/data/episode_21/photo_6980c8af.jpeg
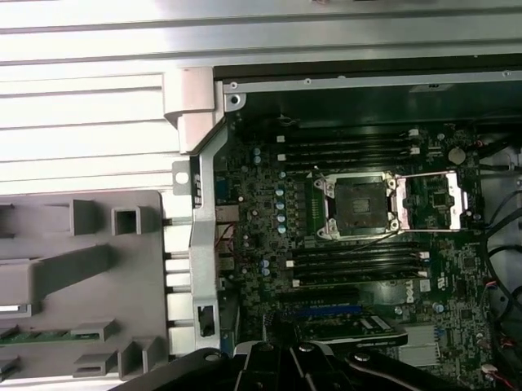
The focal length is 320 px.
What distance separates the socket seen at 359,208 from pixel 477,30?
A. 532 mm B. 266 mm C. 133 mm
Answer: B.
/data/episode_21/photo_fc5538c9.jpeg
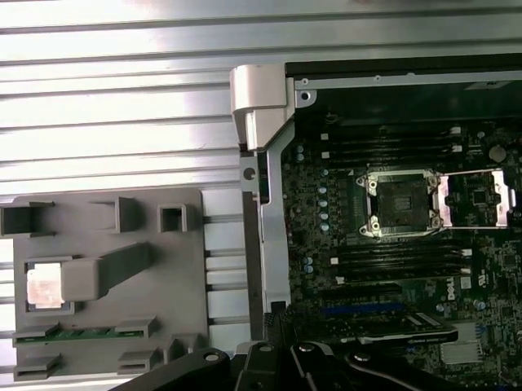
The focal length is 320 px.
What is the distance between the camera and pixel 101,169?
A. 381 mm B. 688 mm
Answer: A.
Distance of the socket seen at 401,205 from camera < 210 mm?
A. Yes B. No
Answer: B.
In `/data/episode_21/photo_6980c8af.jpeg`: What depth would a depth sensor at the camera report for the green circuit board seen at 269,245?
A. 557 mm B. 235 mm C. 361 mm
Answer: C.
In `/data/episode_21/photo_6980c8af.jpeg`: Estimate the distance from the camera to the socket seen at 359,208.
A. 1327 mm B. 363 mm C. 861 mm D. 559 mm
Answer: B.
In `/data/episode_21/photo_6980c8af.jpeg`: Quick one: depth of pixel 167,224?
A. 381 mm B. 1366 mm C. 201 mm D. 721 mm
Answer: A.
